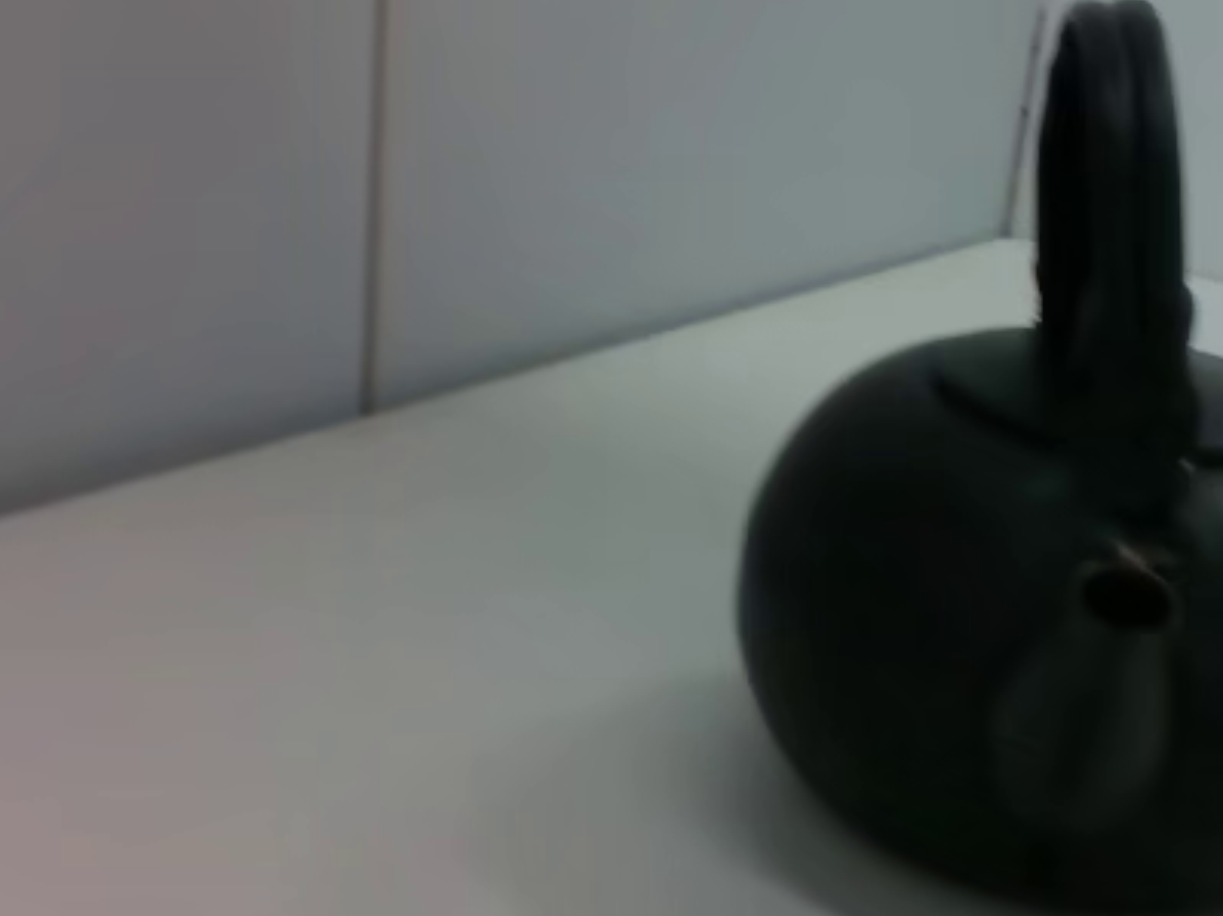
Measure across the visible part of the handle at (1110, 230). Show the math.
Real size ≈ 9.0 cm
Endpoints: (1098, 5), (1126, 519)
Apparent size = √((1126 - 1098)² + (519 - 5)²) = 515 px
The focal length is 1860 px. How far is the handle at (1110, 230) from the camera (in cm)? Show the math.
Depth = focal length · real size / apparent size = 1860 · 9.0 / 515 = 32.5 cm
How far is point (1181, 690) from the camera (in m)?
0.296
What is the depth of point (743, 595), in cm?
35.2
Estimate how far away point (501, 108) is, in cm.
55.8
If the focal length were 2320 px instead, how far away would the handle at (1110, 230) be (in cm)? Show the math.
Depth = focal length · real size / apparent size = 2320 · 9.0 / 515 = 40.5 cm
